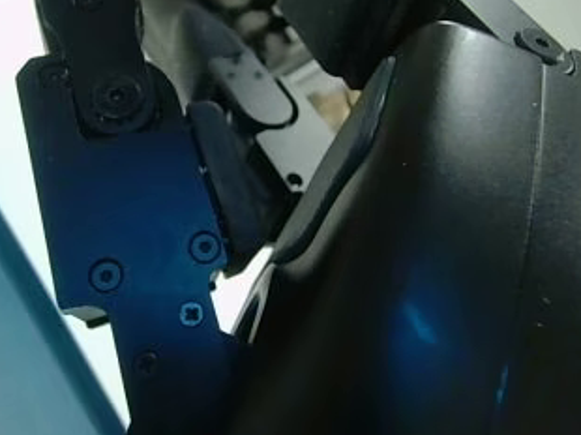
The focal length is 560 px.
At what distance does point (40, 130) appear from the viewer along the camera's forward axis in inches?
2.94

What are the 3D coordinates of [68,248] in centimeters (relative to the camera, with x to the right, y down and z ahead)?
(-2.9, 0.4, 7.2)

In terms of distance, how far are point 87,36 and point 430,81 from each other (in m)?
0.049

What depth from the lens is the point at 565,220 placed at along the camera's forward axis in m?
0.064

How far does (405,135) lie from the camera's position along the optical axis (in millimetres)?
64

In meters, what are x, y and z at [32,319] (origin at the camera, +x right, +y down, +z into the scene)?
(-0.136, 0.054, 0.295)

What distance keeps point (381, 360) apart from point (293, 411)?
0.035 ft

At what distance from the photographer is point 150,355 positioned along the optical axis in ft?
0.232

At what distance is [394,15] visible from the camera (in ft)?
0.308

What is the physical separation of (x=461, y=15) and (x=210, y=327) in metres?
0.061

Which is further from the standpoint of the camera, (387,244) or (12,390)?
(12,390)

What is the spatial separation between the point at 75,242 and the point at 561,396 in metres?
0.057

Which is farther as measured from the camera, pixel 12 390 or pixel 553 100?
pixel 12 390

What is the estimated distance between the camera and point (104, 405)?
30.8cm

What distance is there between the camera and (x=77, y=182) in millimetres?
74

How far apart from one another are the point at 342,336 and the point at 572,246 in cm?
2.7

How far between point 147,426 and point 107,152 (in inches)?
1.38

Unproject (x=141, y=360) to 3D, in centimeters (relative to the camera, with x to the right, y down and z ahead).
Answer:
(-1.8, 1.8, 7.1)

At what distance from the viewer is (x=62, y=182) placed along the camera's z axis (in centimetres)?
7.4

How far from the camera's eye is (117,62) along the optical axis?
0.078 metres

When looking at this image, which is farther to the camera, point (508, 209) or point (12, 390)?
point (12, 390)
